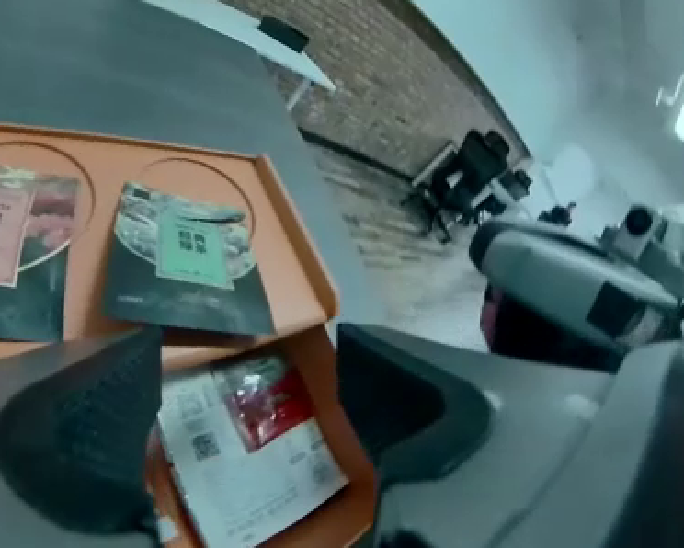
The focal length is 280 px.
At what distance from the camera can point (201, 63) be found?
0.372 metres

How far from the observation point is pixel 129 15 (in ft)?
0.967

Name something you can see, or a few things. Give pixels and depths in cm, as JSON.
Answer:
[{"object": "tray", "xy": [300, 249], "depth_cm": 18.2}, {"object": "green label", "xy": [186, 249], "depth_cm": 12.1}]

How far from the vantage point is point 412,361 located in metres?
0.072

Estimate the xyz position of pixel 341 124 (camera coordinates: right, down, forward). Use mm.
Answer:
(47, -1183, 2059)

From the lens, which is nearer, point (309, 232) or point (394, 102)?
point (309, 232)

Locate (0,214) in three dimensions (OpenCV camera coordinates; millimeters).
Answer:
(-132, -14, 56)

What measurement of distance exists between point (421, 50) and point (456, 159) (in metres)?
0.924

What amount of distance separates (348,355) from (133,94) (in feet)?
1.195

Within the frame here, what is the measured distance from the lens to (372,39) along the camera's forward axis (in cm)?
149.9

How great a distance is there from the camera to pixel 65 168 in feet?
0.286

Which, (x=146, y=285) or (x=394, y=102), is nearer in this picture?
(x=146, y=285)

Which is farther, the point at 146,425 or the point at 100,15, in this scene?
the point at 100,15

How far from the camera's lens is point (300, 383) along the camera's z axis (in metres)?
0.194

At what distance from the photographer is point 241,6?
99.4cm

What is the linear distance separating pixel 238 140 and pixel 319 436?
336 mm

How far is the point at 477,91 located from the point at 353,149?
132.9cm

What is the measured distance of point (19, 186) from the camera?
6.4 cm
